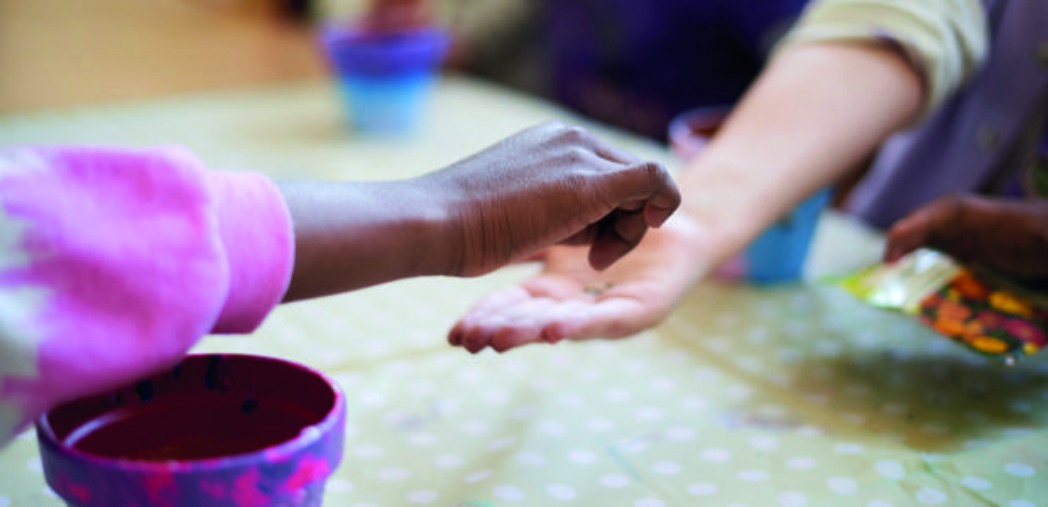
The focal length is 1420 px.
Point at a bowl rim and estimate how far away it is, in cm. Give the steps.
Location: (210, 462)
Endpoints: (41, 455), (342, 411)
Span in the image = sqrt((342 - 41)^2 + (455 - 411)^2) = 304 px
Actual span: about 11.0 cm
Depth = focal length * actual span / span in the image = 1420 * 11.0 / 304 = 51.4 cm
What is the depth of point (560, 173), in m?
0.59
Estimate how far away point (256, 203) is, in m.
0.54
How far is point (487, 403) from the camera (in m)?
0.67
